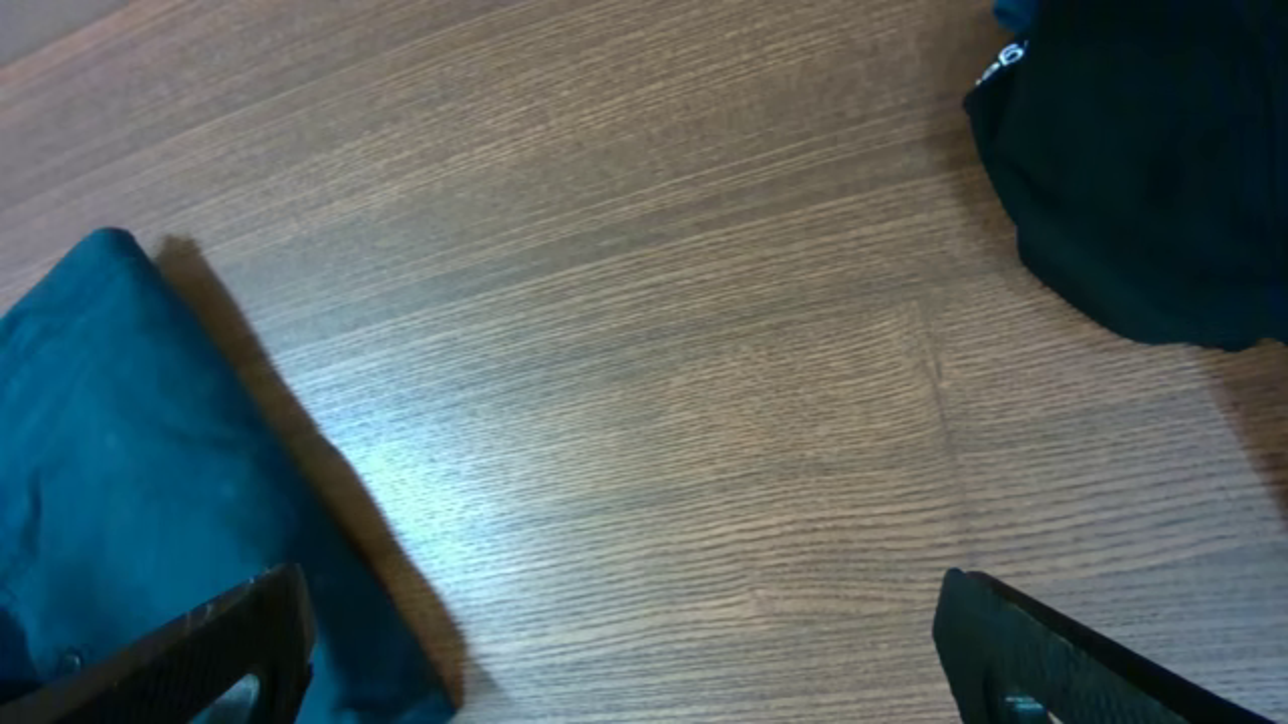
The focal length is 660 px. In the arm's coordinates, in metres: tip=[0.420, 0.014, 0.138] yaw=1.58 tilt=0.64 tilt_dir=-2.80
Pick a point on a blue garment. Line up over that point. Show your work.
Blue garment: at (157, 501)
Where the gripper would land: (735, 523)
Offset right in the picture ≈ -0.250 m
Offset up in the picture ≈ 0.003 m
Picture right, in the arm's axes = (cos(yaw), sin(yaw)) = (cos(1.58), sin(1.58)) = (-0.009, 1.000)
Picture up, in the arm's axes = (-sin(yaw), cos(yaw)) = (-1.000, -0.009)
Move = offset right × picture right + offset up × picture up = -0.250 × (-0.009, 1.000) + 0.003 × (-1.000, -0.009) = (-0.001, -0.250) m
Goal = tip + move = (0.420, 0.014) + (-0.001, -0.250) = (0.419, -0.236) m
Distance to move = √((-0.001)² + (-0.250)²) = 0.250 m
Lined up already (within 0.02 m)? 0.250 ≥ 0.02, so no
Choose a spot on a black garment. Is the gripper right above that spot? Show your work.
Black garment: at (1130, 117)
Where the gripper would land: (735, 523)
Offset right in the picture ≈ 0.127 m
Offset up in the picture ≈ 0.126 m
Picture right, in the arm's axes = (cos(yaw), sin(yaw)) = (cos(1.58), sin(1.58)) = (-0.009, 1.000)
Picture up, in the arm's axes = (-sin(yaw), cos(yaw)) = (-1.000, -0.009)
Move = offset right × picture right + offset up × picture up = 0.127 × (-0.009, 1.000) + 0.126 × (-1.000, -0.009) = (-0.127, 0.126) m
Goal = tip + move = (0.420, 0.014) + (-0.127, 0.126) = (0.293, 0.140) m
Distance to move = √((-0.127)² + 0.126²) = 0.179 m
Lined up (within 0.02 m)? 0.179 ≥ 0.02, so no
